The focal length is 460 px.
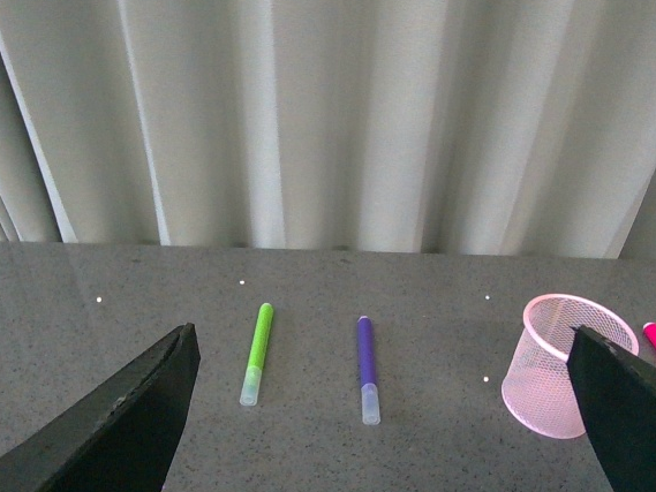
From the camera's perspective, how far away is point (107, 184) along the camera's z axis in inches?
25.03

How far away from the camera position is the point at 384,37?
0.510 metres

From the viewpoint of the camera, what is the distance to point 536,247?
0.688 m

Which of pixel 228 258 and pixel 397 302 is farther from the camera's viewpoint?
pixel 228 258

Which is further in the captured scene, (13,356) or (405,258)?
(405,258)

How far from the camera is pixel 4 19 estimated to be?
0.484 metres

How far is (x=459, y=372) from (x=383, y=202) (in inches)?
9.85

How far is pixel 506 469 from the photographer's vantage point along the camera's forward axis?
0.376 metres

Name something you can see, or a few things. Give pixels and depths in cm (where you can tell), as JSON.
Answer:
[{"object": "cup", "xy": [563, 363]}, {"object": "purple pen", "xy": [367, 368], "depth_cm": 45.5}]

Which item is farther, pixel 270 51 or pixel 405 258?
pixel 405 258

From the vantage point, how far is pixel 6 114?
0.565m

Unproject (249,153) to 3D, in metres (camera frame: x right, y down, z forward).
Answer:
(-0.101, -0.119, 0.598)

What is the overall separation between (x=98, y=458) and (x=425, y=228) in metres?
0.624

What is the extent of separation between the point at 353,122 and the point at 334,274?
0.647 ft

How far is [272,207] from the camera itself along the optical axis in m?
0.618

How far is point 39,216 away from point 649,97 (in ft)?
2.647

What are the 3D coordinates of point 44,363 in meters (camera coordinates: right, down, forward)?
(-0.284, 0.118, 0.462)

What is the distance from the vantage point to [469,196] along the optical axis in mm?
638
